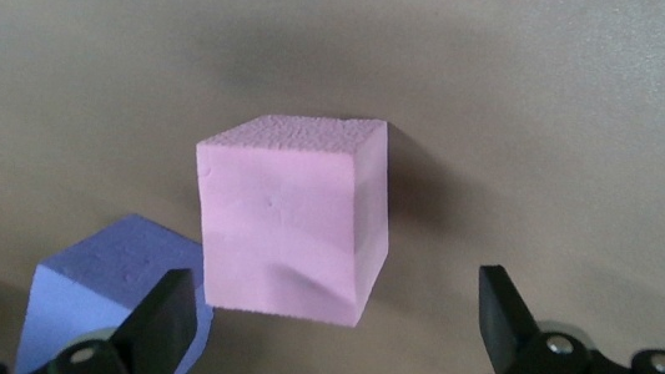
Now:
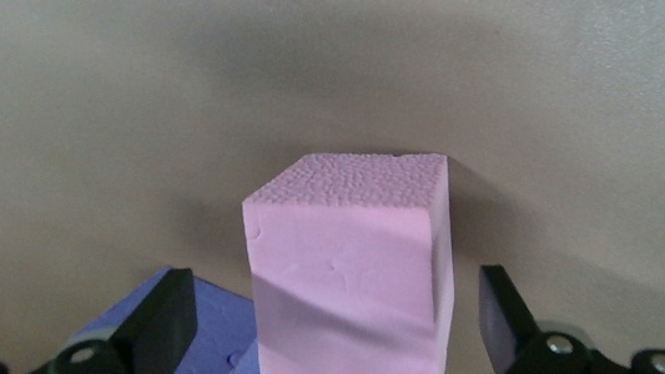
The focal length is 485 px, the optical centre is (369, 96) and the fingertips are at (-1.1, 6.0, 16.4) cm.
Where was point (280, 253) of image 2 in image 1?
[226, 190]
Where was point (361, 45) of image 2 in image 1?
[316, 19]
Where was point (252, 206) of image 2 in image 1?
[204, 147]
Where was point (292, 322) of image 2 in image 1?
[233, 251]
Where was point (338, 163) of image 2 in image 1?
[289, 122]
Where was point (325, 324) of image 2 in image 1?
[261, 253]
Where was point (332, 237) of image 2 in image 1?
[271, 177]
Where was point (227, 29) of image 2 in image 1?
out of view
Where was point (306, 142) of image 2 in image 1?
[264, 105]
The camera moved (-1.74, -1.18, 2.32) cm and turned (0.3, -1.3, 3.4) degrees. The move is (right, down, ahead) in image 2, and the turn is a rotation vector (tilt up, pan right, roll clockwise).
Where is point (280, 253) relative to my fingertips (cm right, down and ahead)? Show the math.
Same point in image 1: (226, 190)
Lens distortion: small
With the camera's turn undone = (226, 190) rotated by (-0.3, 1.3, -3.4) degrees = (244, 200)
Shift in y = 200 − 253 = -53 px
Pixels from centre = 200 − 96 = 104 px
Depth = (focal length × move down − pixels from centre × move ahead) / shift = (485 × (-1.18) − 104 × 2.32) / (-53) = (-572.3 − 241.28) / (-53) = -813.58 / (-53) = 15.4 cm
Right of the camera = (x − centre x) × depth / focal length = (280 − 369) × 15.4 / 485 = -2.8 cm
Down from the camera = (y − centre y) × depth / focal length = (253 − 96) × 15.4 / 485 = 5.0 cm
From the fingertips = (right, down, depth) − fingertips = (-2.8, 5.0, 15.4) − (-1.1, 6.0, 16.4) = (-1.7, -1.0, -1.0) cm
Is that point where the fingertips would close? maybe
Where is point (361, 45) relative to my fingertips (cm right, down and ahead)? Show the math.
Same point in image 1: (316, 19)
Lens distortion: small
With the camera's turn undone = (316, 19) rotated by (-0.3, 1.3, -3.4) degrees = (323, 25)
Shift in x = 323 − 361 = -38 px
Pixels from centre = 323 − 369 = -46 px
Depth = (focal length × move right − pixels from centre × move ahead) / shift = (485 × (-1.74) − (-46) × 2.32) / (-38) = (-843.9 − (-106.72)) / (-38) = -737.18 / (-38) = 19.4 cm
Right of the camera = (x − centre x) × depth / focal length = (361 − 369) × 19.4 / 485 = -0.3 cm
Down from the camera = (y − centre y) × depth / focal length = (45 − 96) × 19.4 / 485 = -2.0 cm
From the fingertips = (right, down, depth) − fingertips = (-0.3, -2.0, 19.4) − (-1.1, 6.0, 16.4) = (0.8, -8.0, 3.0) cm
Is that point where the fingertips would close? no
